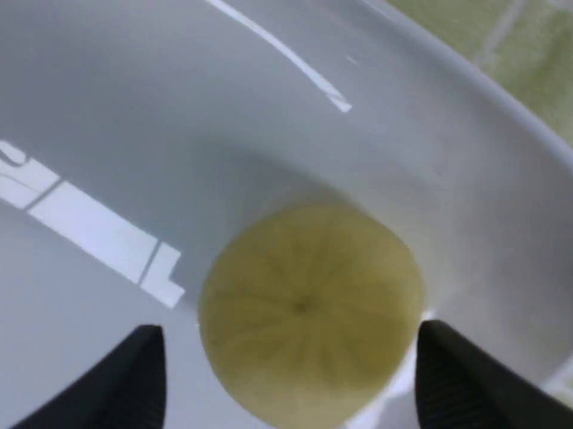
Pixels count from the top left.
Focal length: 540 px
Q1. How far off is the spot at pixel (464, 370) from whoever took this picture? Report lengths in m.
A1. 0.095 m

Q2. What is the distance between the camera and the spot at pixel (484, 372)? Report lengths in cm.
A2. 9.2 cm

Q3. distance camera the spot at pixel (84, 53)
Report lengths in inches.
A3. 5.5 in

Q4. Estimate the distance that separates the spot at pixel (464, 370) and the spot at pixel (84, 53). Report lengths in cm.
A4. 11.6 cm

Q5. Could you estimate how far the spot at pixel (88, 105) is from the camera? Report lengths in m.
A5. 0.144 m

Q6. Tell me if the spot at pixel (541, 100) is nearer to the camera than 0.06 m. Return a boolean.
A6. False

